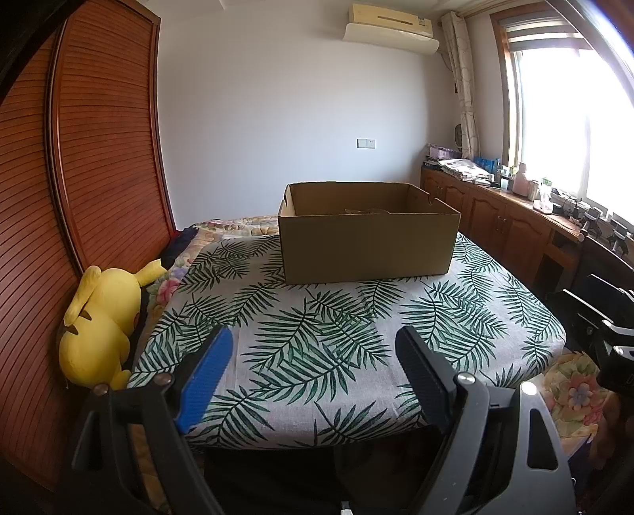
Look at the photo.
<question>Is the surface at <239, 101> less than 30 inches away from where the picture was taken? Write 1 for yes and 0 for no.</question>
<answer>0</answer>
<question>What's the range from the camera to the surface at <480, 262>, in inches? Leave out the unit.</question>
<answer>17.8</answer>
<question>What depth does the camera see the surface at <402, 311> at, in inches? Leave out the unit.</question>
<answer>13.5</answer>
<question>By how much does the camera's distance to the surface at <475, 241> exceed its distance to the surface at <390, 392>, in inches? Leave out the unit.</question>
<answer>51.3</answer>
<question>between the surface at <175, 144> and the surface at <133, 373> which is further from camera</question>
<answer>surface at <175, 144></answer>
